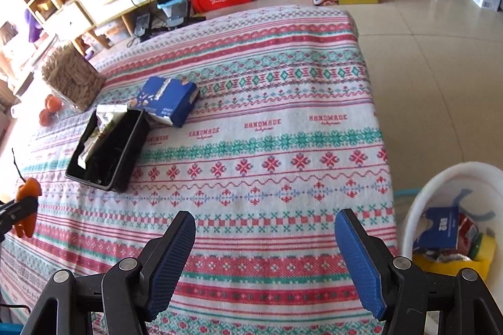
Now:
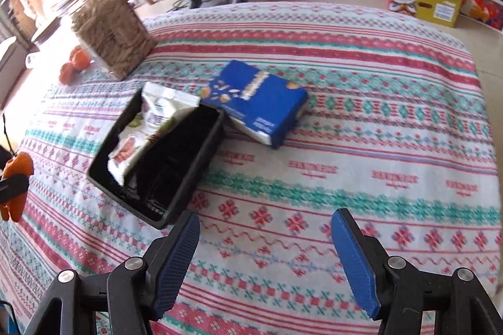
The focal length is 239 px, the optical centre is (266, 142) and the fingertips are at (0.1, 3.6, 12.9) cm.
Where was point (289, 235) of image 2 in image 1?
[190, 179]
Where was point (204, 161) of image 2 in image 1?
[135, 145]
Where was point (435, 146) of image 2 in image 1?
[297, 94]
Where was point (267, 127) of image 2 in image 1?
[168, 112]
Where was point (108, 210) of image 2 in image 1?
[83, 199]
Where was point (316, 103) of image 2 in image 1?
[206, 91]
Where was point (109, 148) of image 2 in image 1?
[78, 153]
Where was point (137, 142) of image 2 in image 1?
[94, 142]
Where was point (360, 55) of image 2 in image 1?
[240, 48]
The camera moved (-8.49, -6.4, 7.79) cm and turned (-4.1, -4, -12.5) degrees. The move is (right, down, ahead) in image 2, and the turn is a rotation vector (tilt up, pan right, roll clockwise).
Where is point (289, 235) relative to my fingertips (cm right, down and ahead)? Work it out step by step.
In image 1: (190, 179)
Lens distortion: small
Without the rotation = (190, 179) rotated by (4.1, 4, 12.5) degrees = (204, 146)
Parallax in y = 146 - 235 = -89 px
Pixels from centre = 146 - 142 = 4 px
Depth = (focal length * move down - pixels from centre * move ahead) / parallax = (239 * (-6.4) - 4 * 7.79) / (-89) = (-1529.6 - 31.16) / (-89) = -1560.76 / (-89) = 17.5 cm
Right of the camera ≈ 1.8 cm
Down from the camera ≈ 7.2 cm
Offset = (right, down, depth) - fingertips = (1.8, 7.2, 17.5) - (0.1, 3.6, 12.9) = (1.7, 3.6, 4.6) cm
Would closing now pinch that exact spot? no
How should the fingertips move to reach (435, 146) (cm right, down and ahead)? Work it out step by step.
In image 1: (297, 94)
Lens distortion: too large to triangulate
Estimated depth ≈ 17.5 cm
Right of the camera ≈ 15.1 cm
Down from the camera ≈ 0.4 cm
Offset = (right, down, depth) - fingertips = (15.1, 0.4, 17.5) - (0.1, 3.6, 12.9) = (15.0, -3.2, 4.6) cm
Would closing now pinch that exact spot? no
